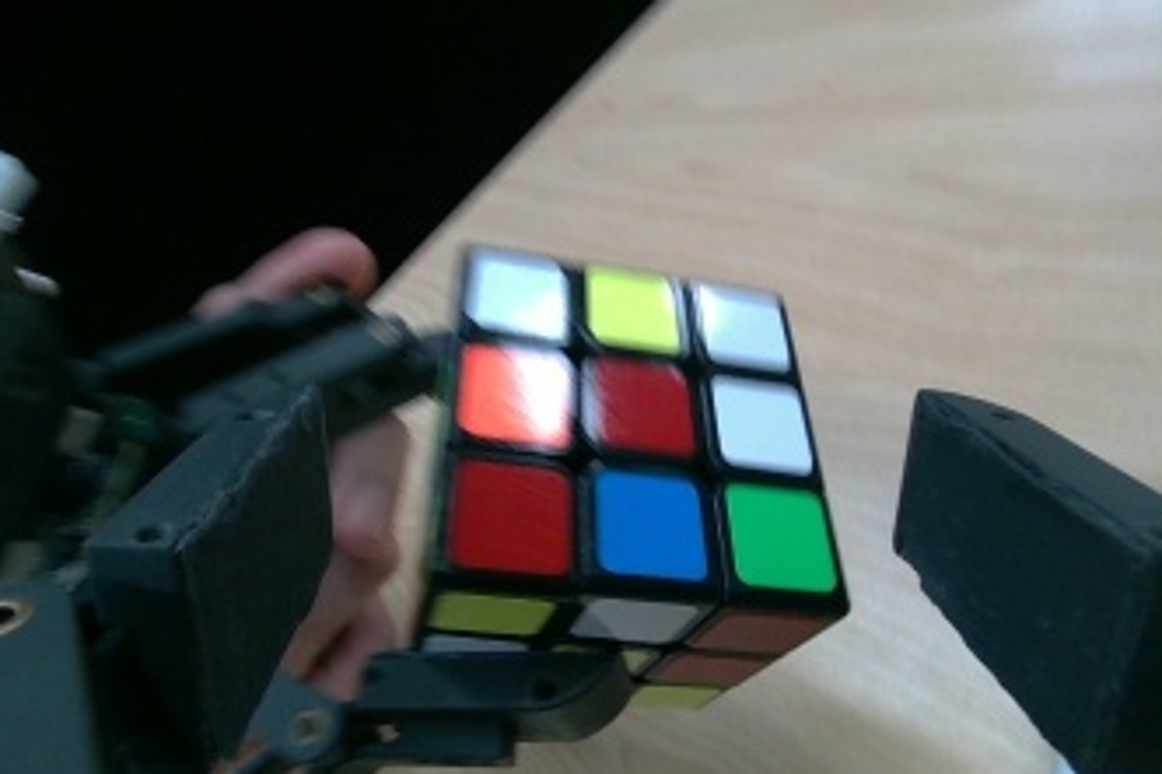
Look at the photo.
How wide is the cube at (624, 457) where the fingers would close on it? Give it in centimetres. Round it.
6 centimetres
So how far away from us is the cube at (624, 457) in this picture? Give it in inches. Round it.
5 inches
